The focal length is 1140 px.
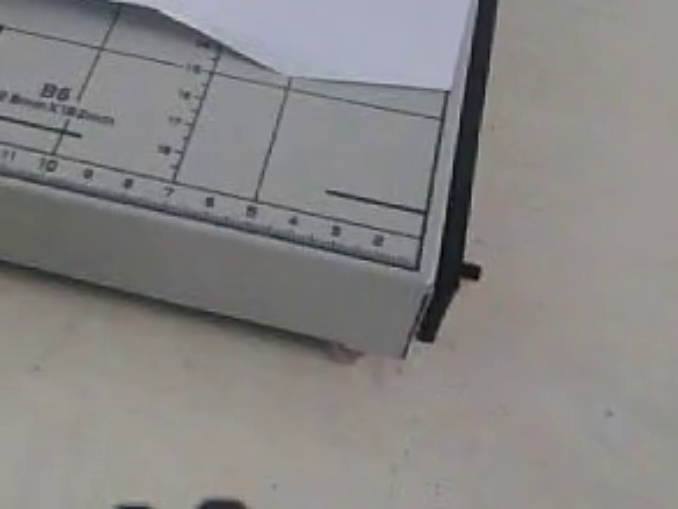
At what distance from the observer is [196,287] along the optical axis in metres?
0.277

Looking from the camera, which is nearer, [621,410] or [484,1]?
[621,410]

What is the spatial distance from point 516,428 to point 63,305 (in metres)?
0.116

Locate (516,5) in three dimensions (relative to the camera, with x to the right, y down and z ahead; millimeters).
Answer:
(57, -81, 387)

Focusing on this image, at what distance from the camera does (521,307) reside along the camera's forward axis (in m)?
0.307

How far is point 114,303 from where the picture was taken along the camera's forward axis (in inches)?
11.39

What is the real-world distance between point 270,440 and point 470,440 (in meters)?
0.048

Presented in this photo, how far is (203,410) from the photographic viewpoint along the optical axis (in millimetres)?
274

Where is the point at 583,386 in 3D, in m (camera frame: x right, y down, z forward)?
(0.060, 0.033, 0.295)

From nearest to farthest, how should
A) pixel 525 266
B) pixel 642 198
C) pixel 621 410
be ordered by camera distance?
pixel 621 410 < pixel 525 266 < pixel 642 198

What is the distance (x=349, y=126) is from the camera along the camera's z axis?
288 millimetres

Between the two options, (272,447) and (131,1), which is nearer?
(272,447)

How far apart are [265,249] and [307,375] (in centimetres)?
3.9

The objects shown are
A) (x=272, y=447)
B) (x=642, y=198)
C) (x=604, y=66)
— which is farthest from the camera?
(x=604, y=66)

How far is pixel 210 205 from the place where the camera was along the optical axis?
26.5 cm

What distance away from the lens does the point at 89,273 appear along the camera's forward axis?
281mm

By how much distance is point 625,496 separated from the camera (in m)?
0.276

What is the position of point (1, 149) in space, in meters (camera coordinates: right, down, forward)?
(-0.080, -0.025, 0.267)

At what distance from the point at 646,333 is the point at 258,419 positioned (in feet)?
0.342

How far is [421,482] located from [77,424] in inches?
3.22

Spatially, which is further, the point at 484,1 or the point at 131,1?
the point at 484,1

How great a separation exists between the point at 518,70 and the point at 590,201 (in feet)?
0.177

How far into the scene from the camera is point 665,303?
0.315m
